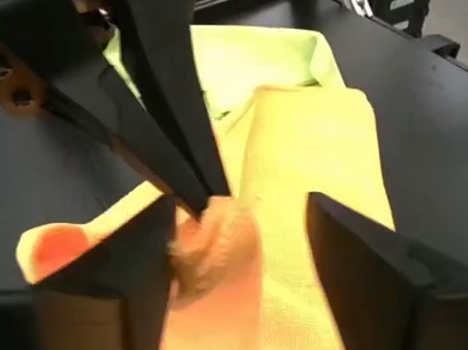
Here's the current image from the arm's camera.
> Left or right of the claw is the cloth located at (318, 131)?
Right for the cloth located at (318, 131).
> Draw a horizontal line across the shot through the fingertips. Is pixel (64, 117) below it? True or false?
False.
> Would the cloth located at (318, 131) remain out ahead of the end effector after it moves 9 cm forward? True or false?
True
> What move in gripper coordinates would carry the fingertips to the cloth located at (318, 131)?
The gripper should go 7.7 cm right, 4.0 cm down and 19.8 cm forward.
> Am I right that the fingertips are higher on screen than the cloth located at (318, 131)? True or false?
False.
